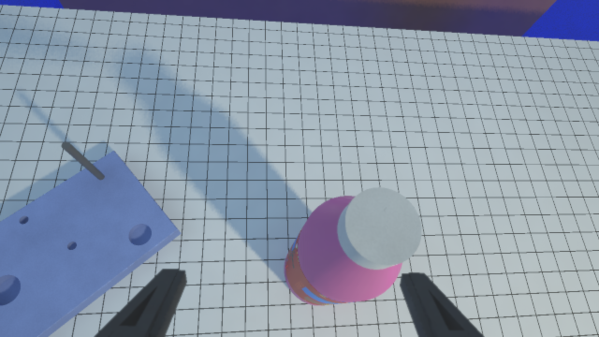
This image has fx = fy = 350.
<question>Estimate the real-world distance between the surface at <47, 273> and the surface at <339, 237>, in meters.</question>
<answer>0.206 metres</answer>
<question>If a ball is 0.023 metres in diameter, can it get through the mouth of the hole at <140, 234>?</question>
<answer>nope</answer>
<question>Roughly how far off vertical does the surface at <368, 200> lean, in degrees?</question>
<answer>90°</answer>
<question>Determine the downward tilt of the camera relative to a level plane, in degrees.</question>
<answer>66°</answer>
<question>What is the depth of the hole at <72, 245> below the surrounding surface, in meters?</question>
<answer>0.004 metres</answer>
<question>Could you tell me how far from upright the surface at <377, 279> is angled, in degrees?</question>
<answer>24°</answer>
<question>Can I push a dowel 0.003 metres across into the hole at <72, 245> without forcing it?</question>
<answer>yep</answer>
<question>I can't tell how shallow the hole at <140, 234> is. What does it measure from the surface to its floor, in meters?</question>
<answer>0.006 metres</answer>
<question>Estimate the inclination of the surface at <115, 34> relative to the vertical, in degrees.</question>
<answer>90°</answer>
